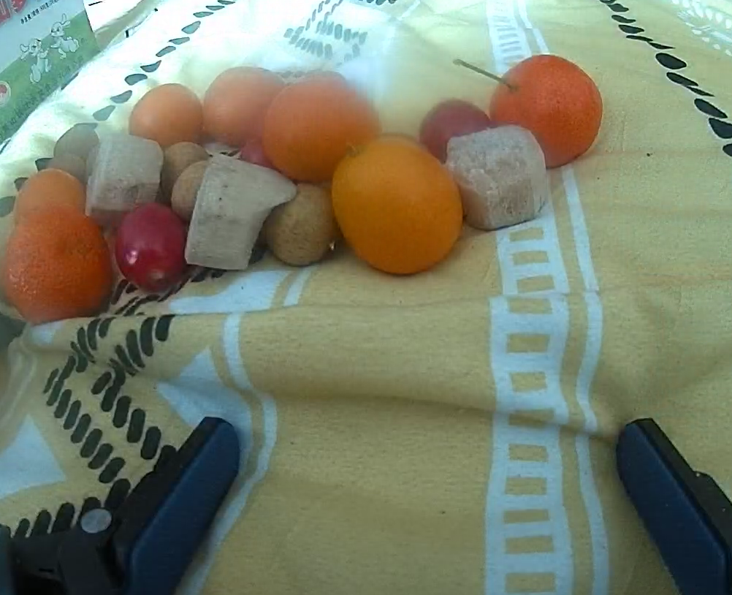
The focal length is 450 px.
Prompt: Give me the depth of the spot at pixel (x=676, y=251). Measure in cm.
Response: about 10.3 centimeters

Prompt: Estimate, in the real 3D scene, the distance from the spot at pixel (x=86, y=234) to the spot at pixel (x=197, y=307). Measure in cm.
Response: about 5.1 centimeters

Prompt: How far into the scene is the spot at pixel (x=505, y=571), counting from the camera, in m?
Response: about 0.070 meters

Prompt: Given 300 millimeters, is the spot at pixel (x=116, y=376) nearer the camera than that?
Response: yes

